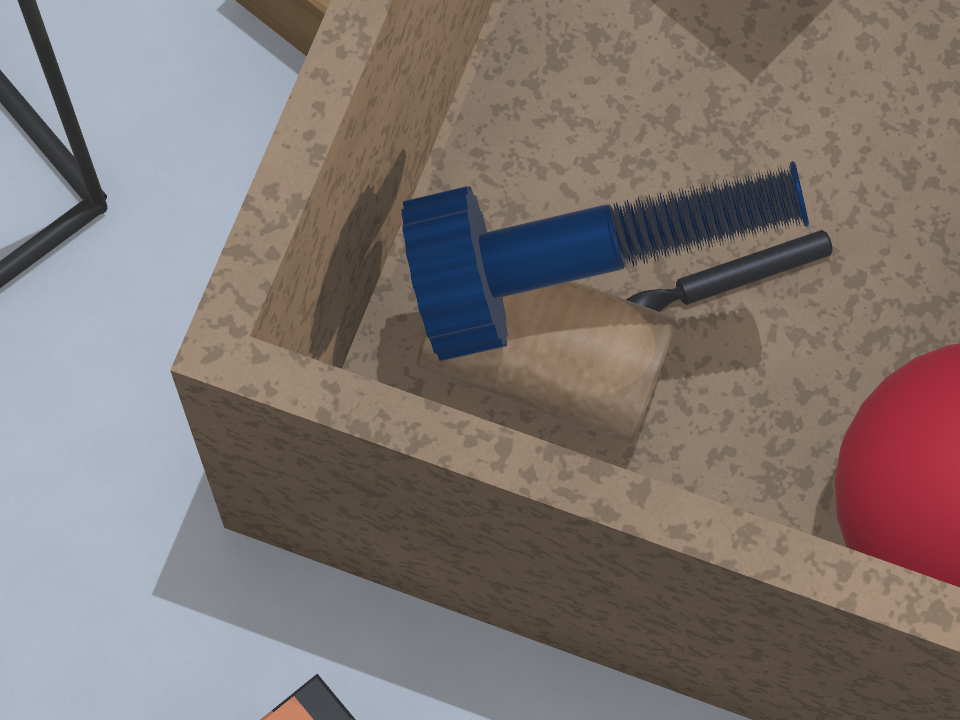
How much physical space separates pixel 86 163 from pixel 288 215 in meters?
0.12

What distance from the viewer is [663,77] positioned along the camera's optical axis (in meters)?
0.70

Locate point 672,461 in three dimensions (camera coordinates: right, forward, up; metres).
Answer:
(0.048, 0.663, -0.025)

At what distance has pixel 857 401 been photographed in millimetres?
668

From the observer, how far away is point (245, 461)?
594mm

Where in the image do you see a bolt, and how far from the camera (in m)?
(562, 248), 0.605 m

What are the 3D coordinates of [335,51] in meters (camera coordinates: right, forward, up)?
(-0.031, 0.572, 0.066)

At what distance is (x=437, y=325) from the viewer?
1.974ft

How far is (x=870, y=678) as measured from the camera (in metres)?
0.57

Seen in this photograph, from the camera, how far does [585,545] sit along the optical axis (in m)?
0.56

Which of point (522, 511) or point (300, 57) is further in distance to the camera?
point (300, 57)

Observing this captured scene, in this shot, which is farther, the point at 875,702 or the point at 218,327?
the point at 875,702

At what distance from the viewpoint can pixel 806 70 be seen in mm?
699

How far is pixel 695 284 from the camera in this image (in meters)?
0.67

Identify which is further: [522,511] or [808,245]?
[808,245]

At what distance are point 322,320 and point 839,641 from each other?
5.85 inches

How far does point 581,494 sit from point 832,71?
0.668 feet

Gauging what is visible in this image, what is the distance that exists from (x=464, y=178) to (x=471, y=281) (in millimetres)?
96
